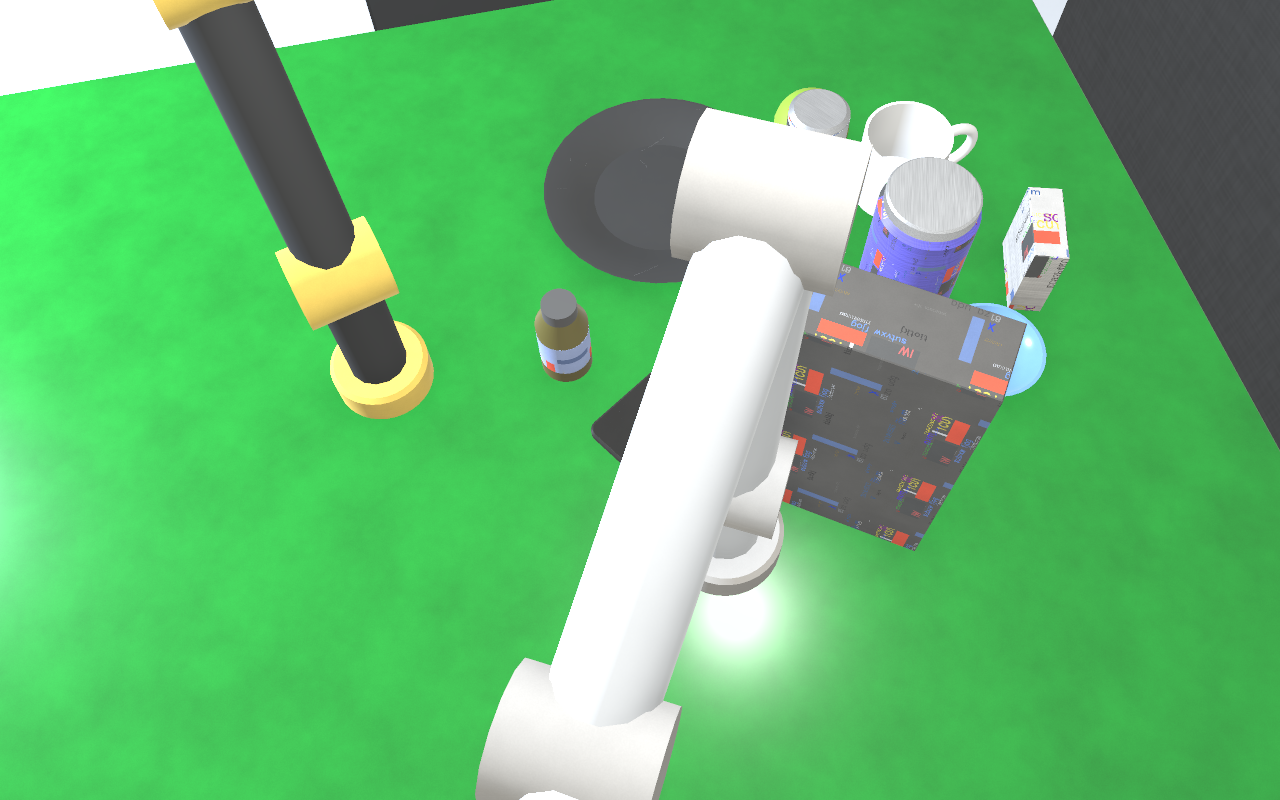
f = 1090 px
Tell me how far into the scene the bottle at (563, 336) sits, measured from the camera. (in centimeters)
90.7 cm
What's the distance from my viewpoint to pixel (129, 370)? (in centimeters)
98.1 cm
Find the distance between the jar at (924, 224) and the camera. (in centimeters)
87.4 cm
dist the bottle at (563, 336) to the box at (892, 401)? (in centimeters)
30.7 cm
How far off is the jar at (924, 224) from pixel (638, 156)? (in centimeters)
32.4 cm
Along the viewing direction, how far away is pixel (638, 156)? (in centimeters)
108.0 cm
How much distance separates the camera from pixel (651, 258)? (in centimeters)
101.7 cm
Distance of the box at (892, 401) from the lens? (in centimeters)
70.7 cm
